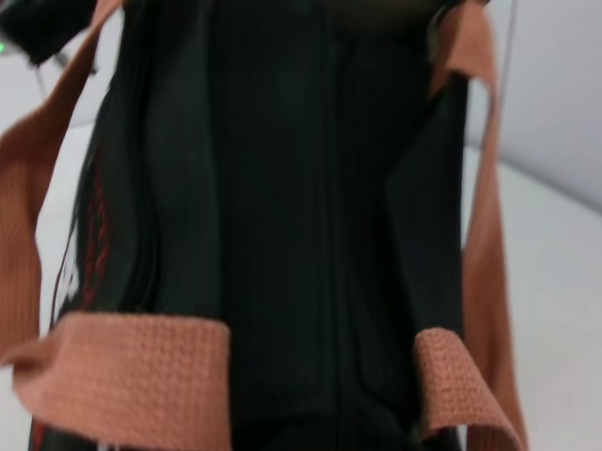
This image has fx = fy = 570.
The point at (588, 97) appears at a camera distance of 50.2 cm.
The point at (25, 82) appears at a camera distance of 76.0 cm.
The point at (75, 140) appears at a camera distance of 74.8 cm.
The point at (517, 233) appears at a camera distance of 50.3 cm.
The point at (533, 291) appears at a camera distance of 43.8 cm.
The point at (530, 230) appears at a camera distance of 50.5 cm.
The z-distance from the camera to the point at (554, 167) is 56.6 cm.
